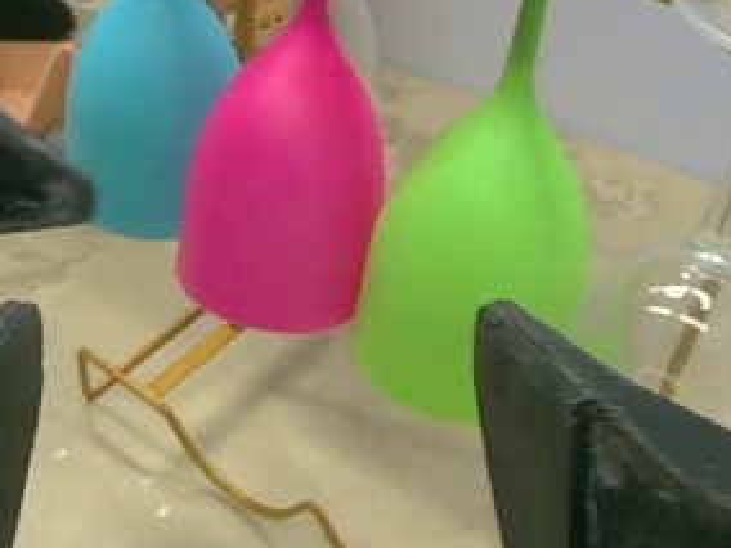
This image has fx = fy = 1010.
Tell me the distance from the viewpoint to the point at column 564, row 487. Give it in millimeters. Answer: 108 millimeters
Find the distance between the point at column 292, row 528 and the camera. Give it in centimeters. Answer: 54.8 centimeters
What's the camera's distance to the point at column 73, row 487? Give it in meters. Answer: 0.553 meters
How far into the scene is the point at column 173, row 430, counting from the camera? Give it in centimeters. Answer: 54.6 centimeters
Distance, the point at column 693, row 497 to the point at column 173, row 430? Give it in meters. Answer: 0.487 meters
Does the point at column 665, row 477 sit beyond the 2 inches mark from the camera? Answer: yep
